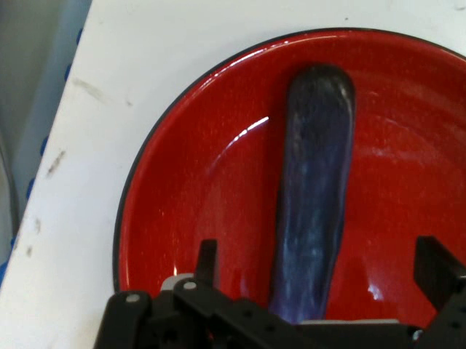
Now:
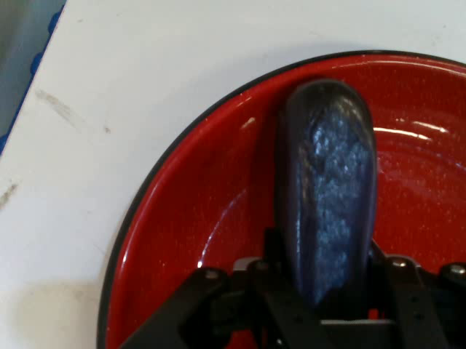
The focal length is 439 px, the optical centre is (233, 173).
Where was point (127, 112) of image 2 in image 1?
[143, 88]
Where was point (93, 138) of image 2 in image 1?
[119, 111]
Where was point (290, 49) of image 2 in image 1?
[269, 25]
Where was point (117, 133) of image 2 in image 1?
[137, 105]
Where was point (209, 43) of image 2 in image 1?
[203, 27]
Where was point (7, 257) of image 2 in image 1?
[62, 204]
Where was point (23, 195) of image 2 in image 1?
[70, 158]
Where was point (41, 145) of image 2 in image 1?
[80, 119]
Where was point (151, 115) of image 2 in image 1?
[161, 89]
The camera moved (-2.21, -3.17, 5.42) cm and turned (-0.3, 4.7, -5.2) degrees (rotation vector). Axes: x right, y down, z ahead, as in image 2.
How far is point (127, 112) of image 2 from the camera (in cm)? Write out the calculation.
Same point in image 1: (143, 88)
Lens distortion: small
Corrected for the turn = (143, 88) rotated by (0.3, -4.7, 5.2) degrees = (113, 74)
Parallax in y = 74 - 112 = -38 px
Pixels from centre = 74 - 173 = -99 px
Depth = (focal length * move down - pixels from centre * move ahead) / parallax = (439 * (-3.17) - (-99) * 5.42) / (-38) = (-1391.63 - (-536.58)) / (-38) = -855.05 / (-38) = 22.5 cm
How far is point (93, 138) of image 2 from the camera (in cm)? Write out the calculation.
Same point in image 1: (119, 111)
Lens distortion: small
Corrected for the turn = (119, 111) rotated by (0.3, -4.7, 5.2) degrees = (86, 95)
Parallax in y = 95 - 138 = -43 px
Pixels from centre = 95 - 173 = -78 px
Depth = (focal length * move down - pixels from centre * move ahead) / parallax = (439 * (-3.17) - (-78) * 5.42) / (-43) = (-1391.63 - (-422.76)) / (-43) = -968.87 / (-43) = 22.5 cm
